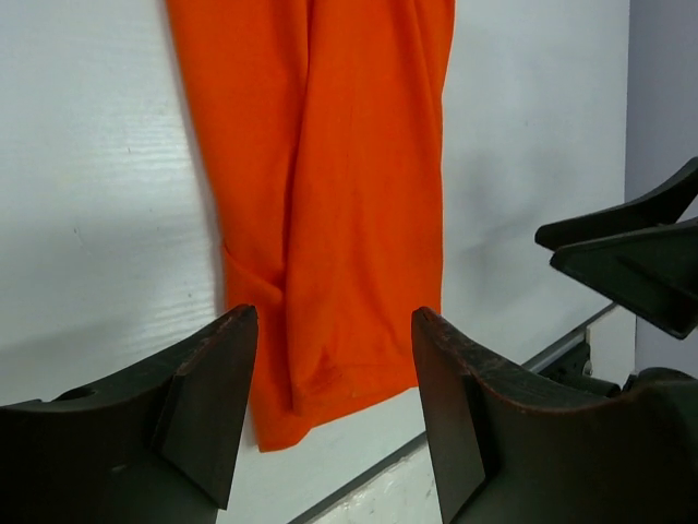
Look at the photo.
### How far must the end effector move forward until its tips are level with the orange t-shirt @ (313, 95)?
The approach depth from the fingertips to the orange t-shirt @ (313, 95) is about 13.3 cm.

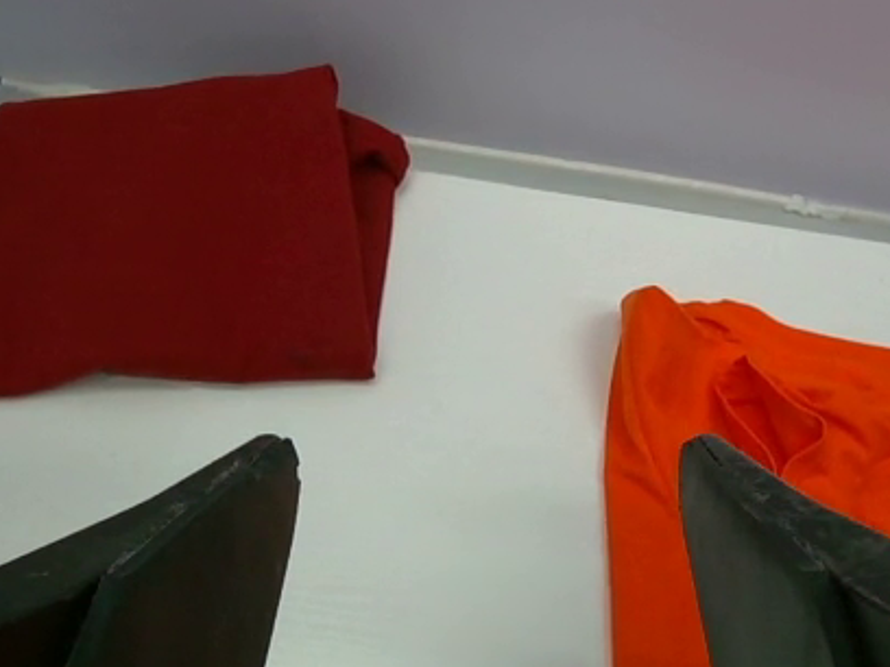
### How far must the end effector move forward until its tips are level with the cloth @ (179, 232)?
The approach depth from the fingertips to the cloth @ (179, 232) is about 29.1 cm.

